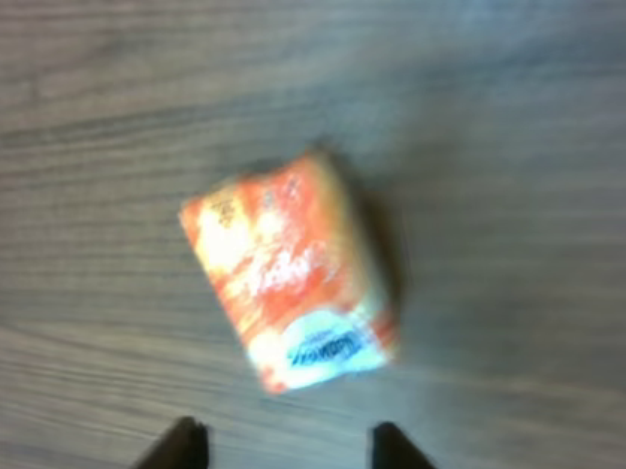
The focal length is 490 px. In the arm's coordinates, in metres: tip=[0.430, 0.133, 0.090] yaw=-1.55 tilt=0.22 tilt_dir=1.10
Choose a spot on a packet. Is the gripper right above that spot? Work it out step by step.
Packet: pixel (277, 238)
Where the gripper would land: (340, 309)
Gap right in the image ~ -0.021 m
Gap up in the image ~ 0.022 m
Image right, in the arm's axes = (cos(yaw), sin(yaw)) = (cos(-1.55), sin(-1.55)) = (0.021, -1.000)
Image up, in the arm's axes = (-sin(yaw), cos(yaw)) = (1.000, 0.021)
Move = gap right * image right + gap up * image up = -0.021 * (0.021, -1.000) + 0.022 * (1.000, 0.021) = (0.022, 0.021) m
Goal = tip + move = (0.430, 0.133) + (0.022, 0.021) = (0.452, 0.154) m
Distance to move = sqrt(0.022**2 + 0.021**2) = 0.030 m
Lined up (within 0.02 m)? 0.030 >= 0.02, so no
